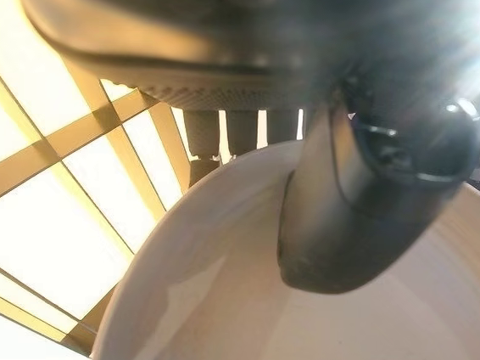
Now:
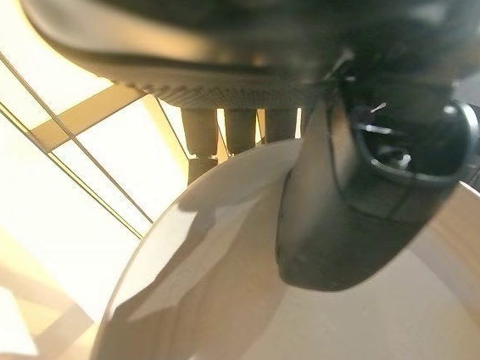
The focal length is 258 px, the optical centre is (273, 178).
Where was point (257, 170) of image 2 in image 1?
moved
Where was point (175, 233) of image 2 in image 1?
moved
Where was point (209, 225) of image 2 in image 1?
moved
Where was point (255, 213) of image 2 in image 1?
moved
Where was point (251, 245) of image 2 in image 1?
moved
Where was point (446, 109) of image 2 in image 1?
on the gripper
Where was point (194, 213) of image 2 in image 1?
moved
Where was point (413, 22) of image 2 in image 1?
on the gripper
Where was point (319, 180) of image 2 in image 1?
moved
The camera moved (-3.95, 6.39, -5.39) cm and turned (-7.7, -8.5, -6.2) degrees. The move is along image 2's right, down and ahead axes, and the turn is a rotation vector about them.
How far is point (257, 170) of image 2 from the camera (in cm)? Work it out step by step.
In image 1: it moved, so can't triangulate
Depth: about 9.4 cm
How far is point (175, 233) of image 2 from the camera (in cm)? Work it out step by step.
In image 1: it moved, so can't triangulate
Depth: about 8.9 cm
